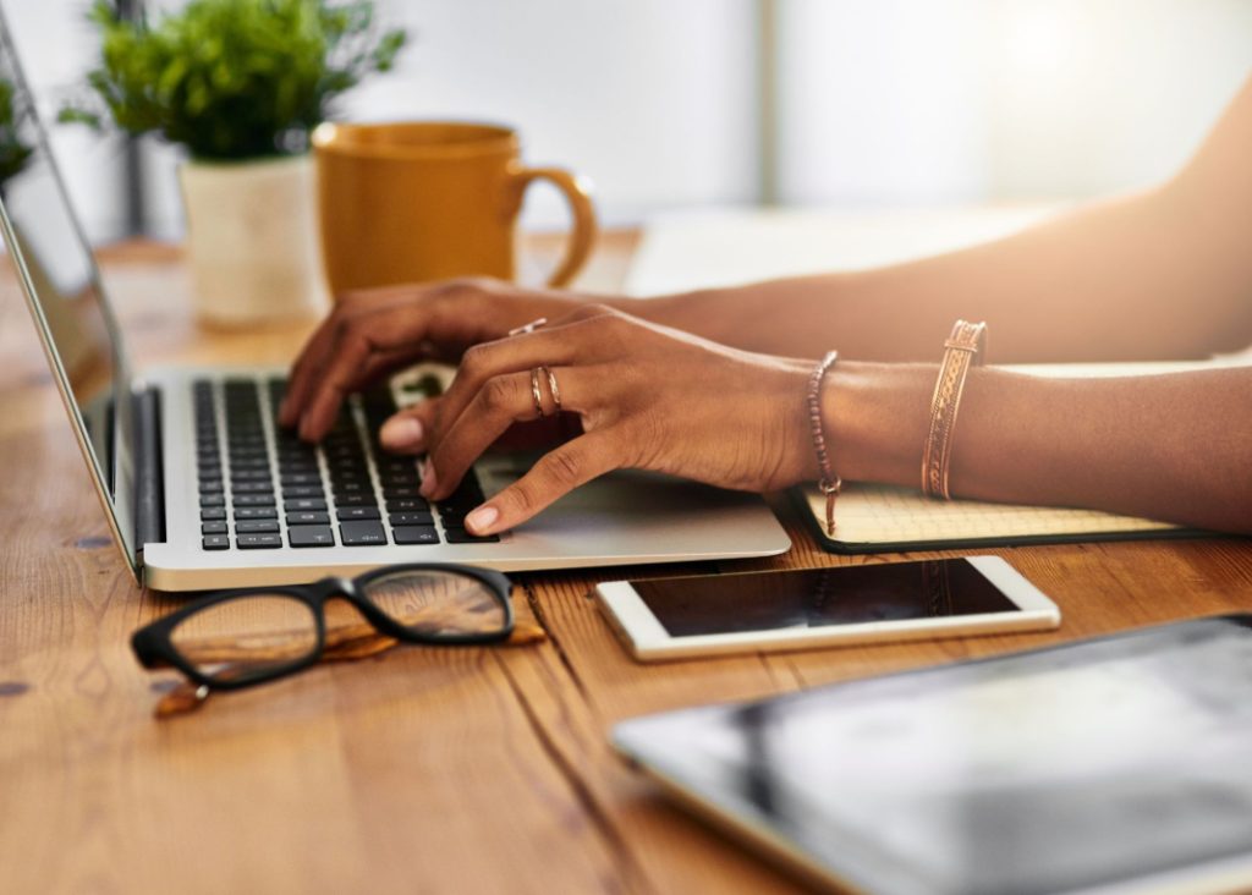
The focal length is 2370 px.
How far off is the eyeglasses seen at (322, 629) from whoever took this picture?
It's roughly 71.2 cm from the lens.
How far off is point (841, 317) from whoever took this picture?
It's roughly 99.0 cm from the lens.
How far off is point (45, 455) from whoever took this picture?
It's roughly 98.4 cm from the lens.
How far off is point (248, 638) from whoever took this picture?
It's roughly 71.6 cm from the lens.
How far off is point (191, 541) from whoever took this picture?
It's roughly 80.4 cm from the lens.
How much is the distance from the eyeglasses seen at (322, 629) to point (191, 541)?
Best guess: 11.0 cm.
